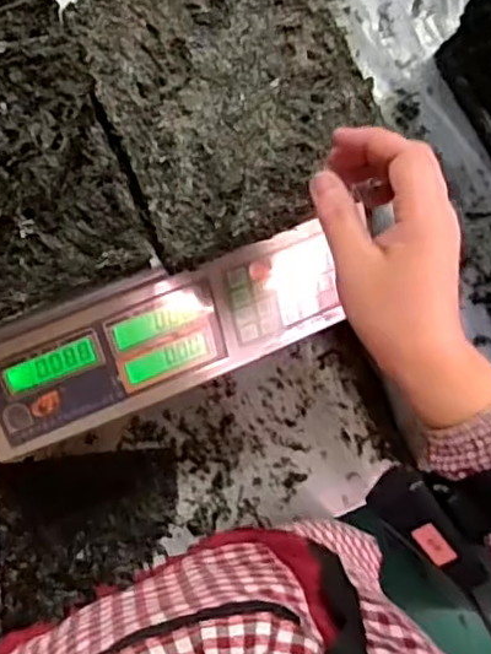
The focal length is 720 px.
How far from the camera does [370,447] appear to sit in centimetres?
76.5

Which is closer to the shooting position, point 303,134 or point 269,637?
point 269,637

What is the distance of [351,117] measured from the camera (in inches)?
19.79

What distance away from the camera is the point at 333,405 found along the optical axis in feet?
2.523

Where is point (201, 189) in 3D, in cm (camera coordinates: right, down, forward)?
(-3.0, -9.1, 47.0)

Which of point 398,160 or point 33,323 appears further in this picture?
point 33,323

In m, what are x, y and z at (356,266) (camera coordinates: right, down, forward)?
(0.058, -0.034, 0.410)

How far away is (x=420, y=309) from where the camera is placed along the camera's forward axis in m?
0.405

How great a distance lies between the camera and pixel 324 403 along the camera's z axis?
767mm

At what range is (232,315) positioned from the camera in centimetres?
56.0

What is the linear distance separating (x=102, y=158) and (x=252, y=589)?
285 mm

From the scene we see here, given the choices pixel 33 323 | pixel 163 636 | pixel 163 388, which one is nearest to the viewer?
pixel 163 636

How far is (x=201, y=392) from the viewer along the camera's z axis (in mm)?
740

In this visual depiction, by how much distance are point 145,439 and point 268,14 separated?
0.414 metres

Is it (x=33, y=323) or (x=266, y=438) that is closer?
(x=33, y=323)

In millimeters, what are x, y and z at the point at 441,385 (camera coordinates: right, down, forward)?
(100, 30, 411)

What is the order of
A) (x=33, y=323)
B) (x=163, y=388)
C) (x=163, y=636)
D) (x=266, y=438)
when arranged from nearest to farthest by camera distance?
1. (x=163, y=636)
2. (x=33, y=323)
3. (x=163, y=388)
4. (x=266, y=438)

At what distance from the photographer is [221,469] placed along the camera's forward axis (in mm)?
733

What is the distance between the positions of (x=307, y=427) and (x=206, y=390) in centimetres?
10.8

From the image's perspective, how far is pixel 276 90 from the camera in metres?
0.495

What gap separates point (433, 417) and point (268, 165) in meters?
0.191

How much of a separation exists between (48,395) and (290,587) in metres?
0.210

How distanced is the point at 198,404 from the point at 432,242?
0.386m
